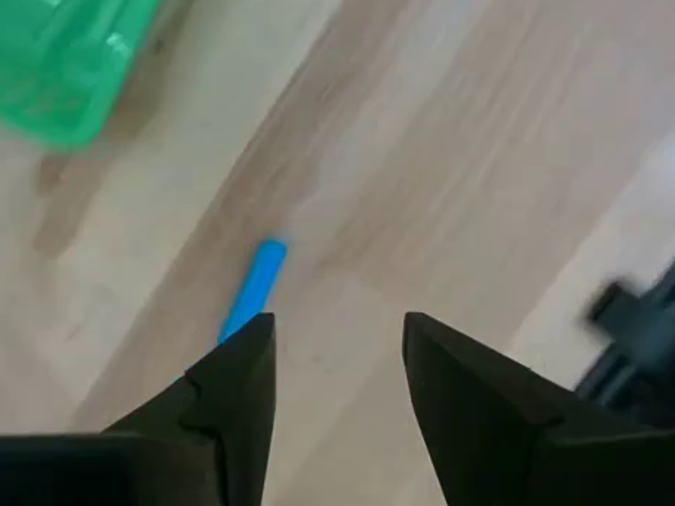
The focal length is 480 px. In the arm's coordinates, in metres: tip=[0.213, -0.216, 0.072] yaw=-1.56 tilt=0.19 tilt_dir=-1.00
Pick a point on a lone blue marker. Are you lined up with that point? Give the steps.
Lone blue marker: pixel (253, 286)
Where the gripper would land: (287, 249)
Gap right in the picture ≈ -0.013 m
Gap up in the picture ≈ -0.014 m
Picture right, in the arm's axes = (cos(yaw), sin(yaw)) = (cos(-1.56), sin(-1.56)) = (0.011, -1.000)
Picture up, in the arm's axes = (-sin(yaw), cos(yaw)) = (1.000, 0.011)
Move = gap right × picture right + gap up × picture up = -0.013 × (0.011, -1.000) + (-0.014) × (1.000, 0.011) = (-0.014, 0.013) m
Target = tip + move = (0.213, -0.216) + (-0.014, 0.013) = (0.199, -0.203) m
Length of the move = √((-0.014)² + 0.013²) = 0.019 m
Lined up (within 0.02 m)? 0.019 < 0.02, so yes
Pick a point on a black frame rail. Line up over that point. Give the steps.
Black frame rail: pixel (668, 316)
Where the gripper would land: (287, 249)
Gap right in the picture ≈ 0.176 m
Gap up in the picture ≈ -0.038 m
Picture right, in the arm's axes = (cos(yaw), sin(yaw)) = (cos(-1.56), sin(-1.56)) = (0.011, -1.000)
Picture up, in the arm's axes = (-sin(yaw), cos(yaw)) = (1.000, 0.011)
Move = gap right × picture right + gap up × picture up = 0.176 × (0.011, -1.000) + (-0.038) × (1.000, 0.011) = (-0.036, -0.176) m
Target = tip + move = (0.213, -0.216) + (-0.036, -0.176) = (0.177, -0.392) m
Length of the move = √((-0.036)² + (-0.176)²) = 0.180 m
Lined up to begin with (within 0.02 m)? 0.180 ≥ 0.02, so no
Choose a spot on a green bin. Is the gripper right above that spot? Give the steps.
Green bin: pixel (9, 52)
Where the gripper would land: (287, 249)
Gap right in the picture ≈ -0.092 m
Gap up in the picture ≈ 0.070 m
Picture right, in the arm's axes = (cos(yaw), sin(yaw)) = (cos(-1.56), sin(-1.56)) = (0.011, -1.000)
Picture up, in the arm's axes = (-sin(yaw), cos(yaw)) = (1.000, 0.011)
Move = gap right × picture right + gap up × picture up = -0.092 × (0.011, -1.000) + 0.070 × (1.000, 0.011) = (0.069, 0.093) m
Target = tip + move = (0.213, -0.216) + (0.069, 0.093) = (0.282, -0.123) m
Length of the move = √(0.069² + 0.093²) = 0.116 m
Lined up (within 0.02 m)? 0.116 ≥ 0.02, so no
